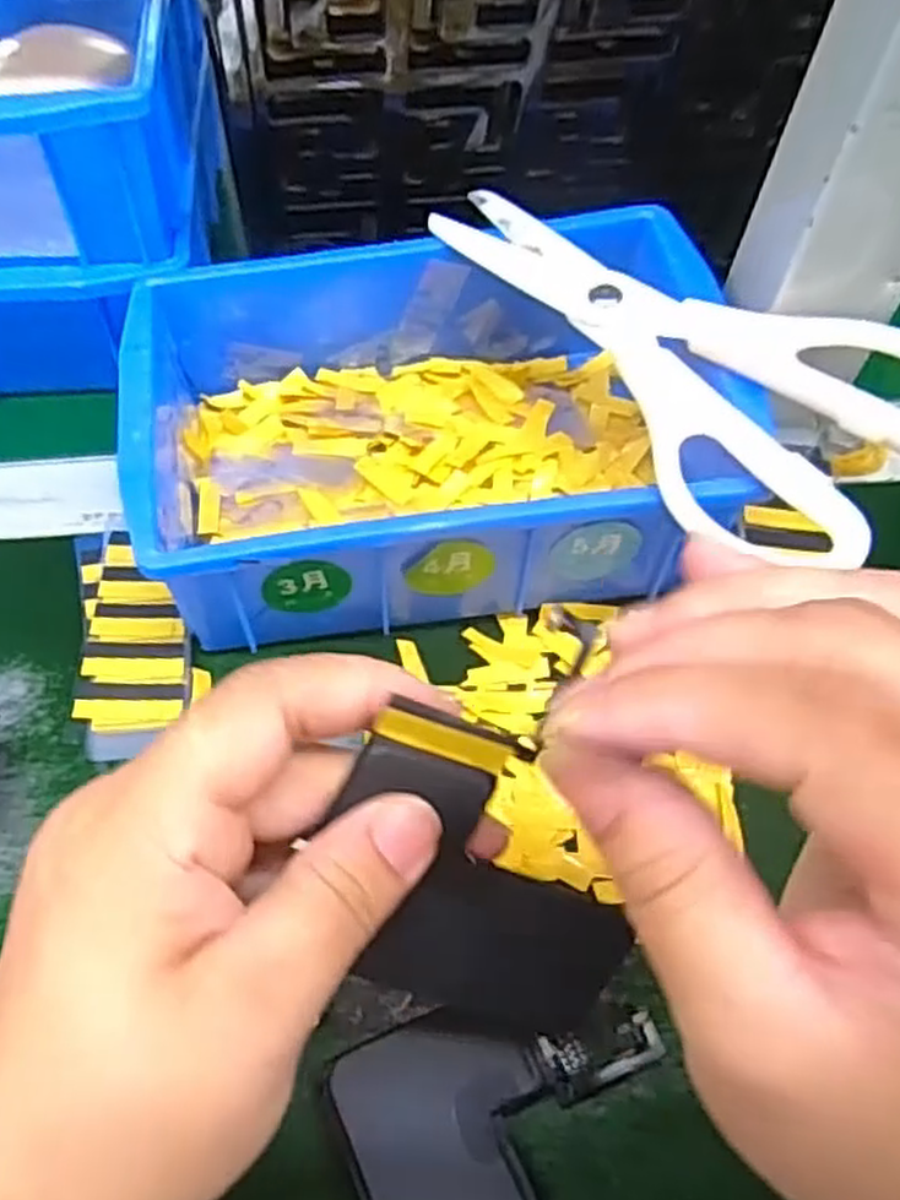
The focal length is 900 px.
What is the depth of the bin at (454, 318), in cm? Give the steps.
Opposite edges: (118, 384), (720, 297)
True span ≈ 21.5 cm
Span in pixels = √((720 − 118)² + (384 − 297)²) = 608 px
Distance = focal length × true span ÷ span in pixels = 900 × 21.5 ÷ 608 = 31.8 cm
